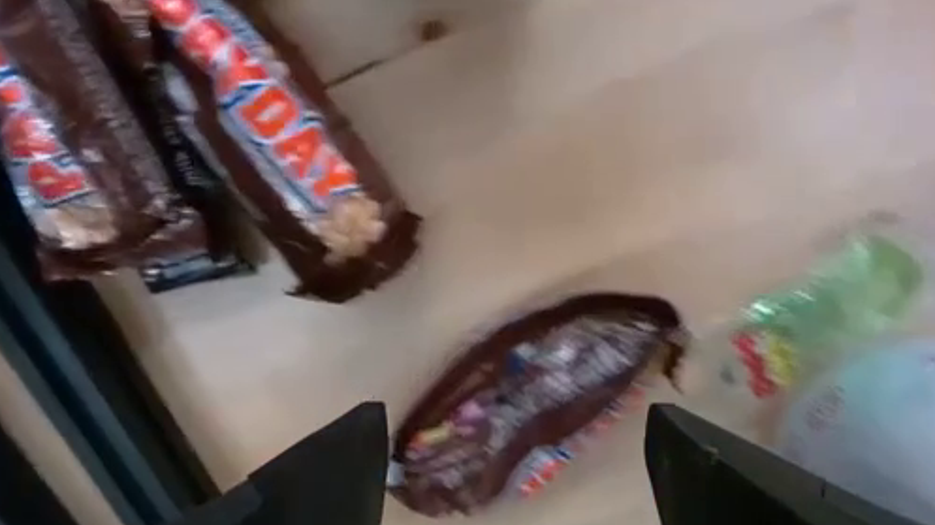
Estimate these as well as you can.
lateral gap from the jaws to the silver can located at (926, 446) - 3.9in to the right
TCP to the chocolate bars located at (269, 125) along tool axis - 1.6in
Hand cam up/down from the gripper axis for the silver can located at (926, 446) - Down
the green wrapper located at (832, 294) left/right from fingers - 3.6in to the right
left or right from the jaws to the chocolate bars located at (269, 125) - Left
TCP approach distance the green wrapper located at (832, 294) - 2.6in
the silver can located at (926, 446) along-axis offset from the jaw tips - 1.1in
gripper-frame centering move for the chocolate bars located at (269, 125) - 2.1in to the left / 2.0in up
